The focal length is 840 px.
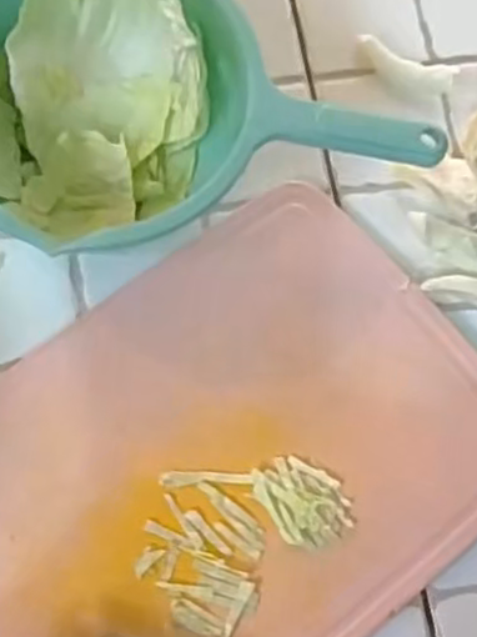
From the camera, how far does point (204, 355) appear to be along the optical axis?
485 millimetres

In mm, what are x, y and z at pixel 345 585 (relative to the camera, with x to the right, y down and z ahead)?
(58, 147, 454)

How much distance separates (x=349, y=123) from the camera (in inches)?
18.29

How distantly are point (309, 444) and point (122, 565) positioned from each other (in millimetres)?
125

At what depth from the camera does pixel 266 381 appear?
0.484 m

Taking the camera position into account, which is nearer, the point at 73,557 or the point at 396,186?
the point at 73,557

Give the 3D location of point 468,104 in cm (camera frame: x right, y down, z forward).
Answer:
(14.7, -13.6, 57.1)

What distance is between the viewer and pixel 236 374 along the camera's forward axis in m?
0.484

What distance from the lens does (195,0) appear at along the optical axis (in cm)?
48.5

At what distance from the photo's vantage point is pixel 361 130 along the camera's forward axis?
0.465 meters

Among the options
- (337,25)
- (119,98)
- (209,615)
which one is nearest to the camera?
(209,615)

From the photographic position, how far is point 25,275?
0.499 m

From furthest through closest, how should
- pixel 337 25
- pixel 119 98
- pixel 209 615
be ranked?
pixel 337 25 → pixel 119 98 → pixel 209 615

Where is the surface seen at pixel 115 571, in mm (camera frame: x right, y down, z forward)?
(-67, 138, 442)

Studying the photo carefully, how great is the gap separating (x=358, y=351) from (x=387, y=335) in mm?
20

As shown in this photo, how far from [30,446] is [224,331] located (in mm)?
130

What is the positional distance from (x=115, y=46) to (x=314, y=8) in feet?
0.489

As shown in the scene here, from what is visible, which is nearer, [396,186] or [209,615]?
[209,615]

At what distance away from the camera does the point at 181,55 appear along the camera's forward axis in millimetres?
435

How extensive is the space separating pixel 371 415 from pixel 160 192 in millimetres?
184

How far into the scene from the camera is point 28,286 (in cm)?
49.7

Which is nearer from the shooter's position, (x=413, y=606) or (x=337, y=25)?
(x=413, y=606)

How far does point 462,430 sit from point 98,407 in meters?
0.208
